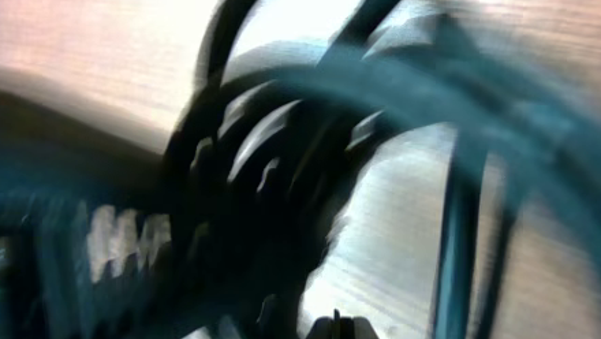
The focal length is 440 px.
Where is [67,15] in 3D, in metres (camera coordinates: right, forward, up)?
(-0.180, 0.364, 0.120)

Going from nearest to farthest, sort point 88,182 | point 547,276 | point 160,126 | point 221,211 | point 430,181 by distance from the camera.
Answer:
point 88,182 → point 221,211 → point 547,276 → point 430,181 → point 160,126

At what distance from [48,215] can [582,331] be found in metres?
0.175

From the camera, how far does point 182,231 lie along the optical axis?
9.6 cm

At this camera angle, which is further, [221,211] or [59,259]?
[221,211]

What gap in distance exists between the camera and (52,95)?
15.06 inches

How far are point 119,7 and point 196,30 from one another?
83 millimetres

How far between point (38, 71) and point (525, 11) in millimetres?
384

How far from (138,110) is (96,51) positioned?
68 millimetres

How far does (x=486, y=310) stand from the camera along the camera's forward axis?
174 millimetres

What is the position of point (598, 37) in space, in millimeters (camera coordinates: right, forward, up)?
(107, 149, 48)

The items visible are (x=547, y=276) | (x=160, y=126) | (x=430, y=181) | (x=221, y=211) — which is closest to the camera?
(x=221, y=211)

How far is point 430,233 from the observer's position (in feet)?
0.622

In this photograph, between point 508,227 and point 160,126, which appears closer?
point 508,227

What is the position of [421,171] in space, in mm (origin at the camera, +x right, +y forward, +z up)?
(54, 192, -1)

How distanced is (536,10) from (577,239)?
0.290 ft

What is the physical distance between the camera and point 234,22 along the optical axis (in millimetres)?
256

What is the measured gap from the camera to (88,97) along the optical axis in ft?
1.150

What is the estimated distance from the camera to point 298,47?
22.9 cm

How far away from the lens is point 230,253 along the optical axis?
10.4 cm

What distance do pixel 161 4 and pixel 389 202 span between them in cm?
20.1

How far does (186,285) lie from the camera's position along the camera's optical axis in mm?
99

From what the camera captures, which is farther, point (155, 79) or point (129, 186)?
point (155, 79)
